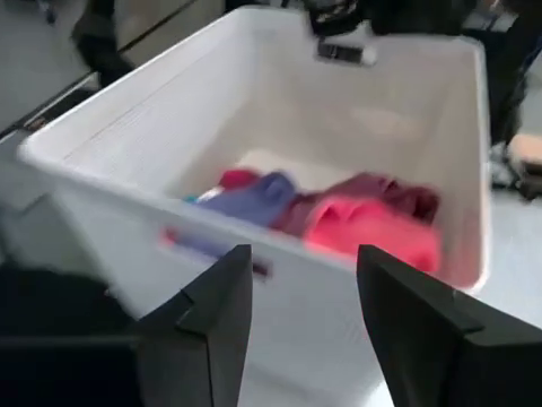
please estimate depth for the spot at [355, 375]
Approximately 0.286 meters.

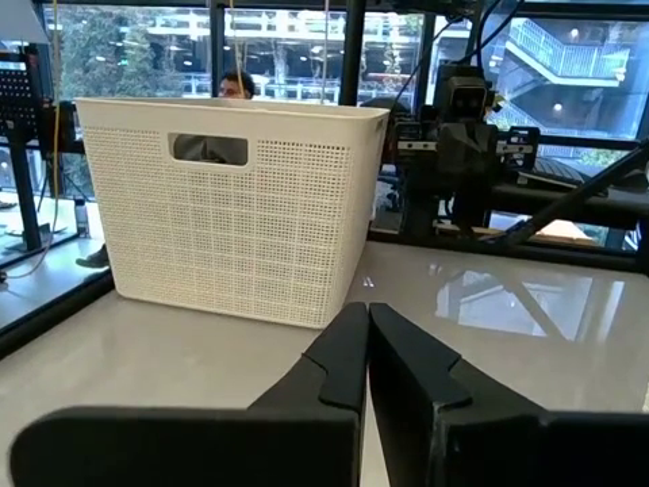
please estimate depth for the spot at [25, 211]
Approximately 2.751 meters.

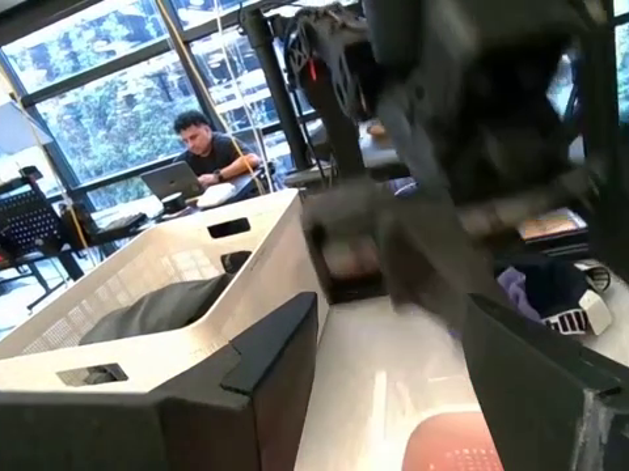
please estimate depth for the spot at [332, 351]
Approximately 0.649 meters.

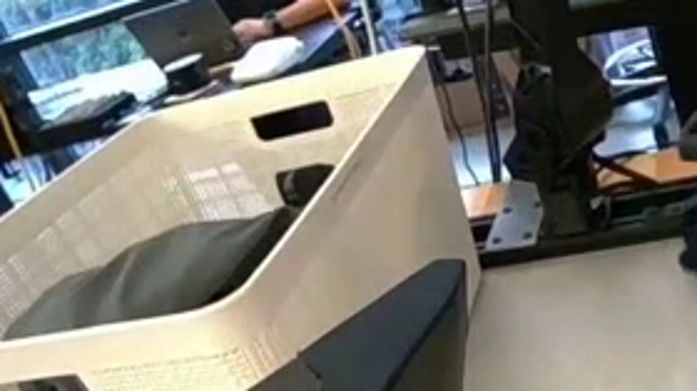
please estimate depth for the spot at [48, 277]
Approximately 0.664 meters.

